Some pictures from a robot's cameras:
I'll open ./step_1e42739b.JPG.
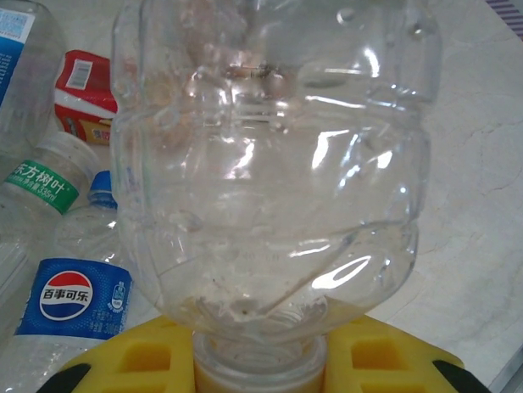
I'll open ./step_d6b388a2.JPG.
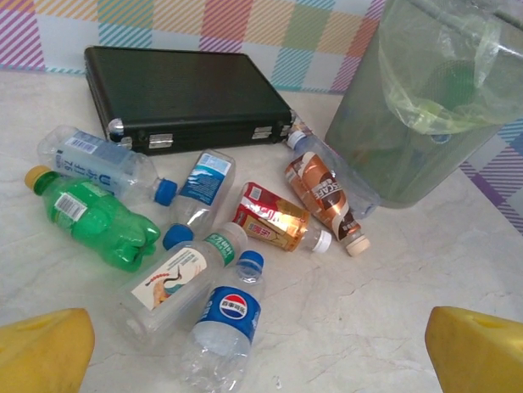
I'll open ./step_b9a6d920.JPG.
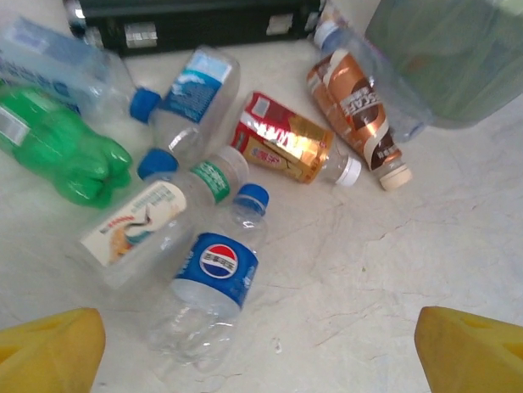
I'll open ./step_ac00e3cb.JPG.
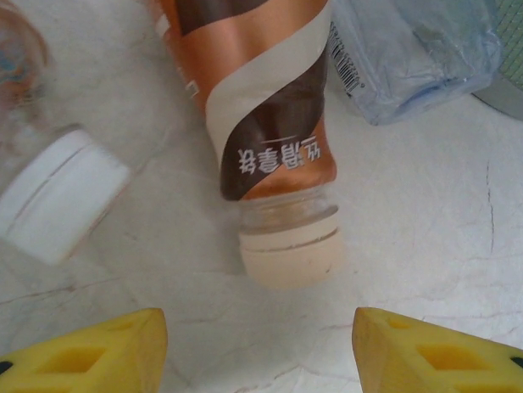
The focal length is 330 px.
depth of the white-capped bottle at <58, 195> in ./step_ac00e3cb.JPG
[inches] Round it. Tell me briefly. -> 3 in, roughly.
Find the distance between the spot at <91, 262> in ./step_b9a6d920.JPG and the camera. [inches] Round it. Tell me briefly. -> 9 in.
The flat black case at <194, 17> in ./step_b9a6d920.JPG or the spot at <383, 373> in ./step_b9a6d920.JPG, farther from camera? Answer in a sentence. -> I think the flat black case at <194, 17> in ./step_b9a6d920.JPG.
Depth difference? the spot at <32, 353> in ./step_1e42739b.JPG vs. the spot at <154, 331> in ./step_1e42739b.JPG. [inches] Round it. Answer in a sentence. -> The gap is 4 in.
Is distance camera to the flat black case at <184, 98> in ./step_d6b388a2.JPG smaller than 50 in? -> Yes
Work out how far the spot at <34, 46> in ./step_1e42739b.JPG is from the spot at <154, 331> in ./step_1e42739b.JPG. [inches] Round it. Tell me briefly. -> Close to 10 in.
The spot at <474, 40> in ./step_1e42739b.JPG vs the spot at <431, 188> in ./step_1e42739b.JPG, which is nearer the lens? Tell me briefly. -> the spot at <431, 188> in ./step_1e42739b.JPG
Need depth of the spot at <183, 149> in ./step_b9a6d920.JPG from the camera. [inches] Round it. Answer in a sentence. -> The depth is 12 in.
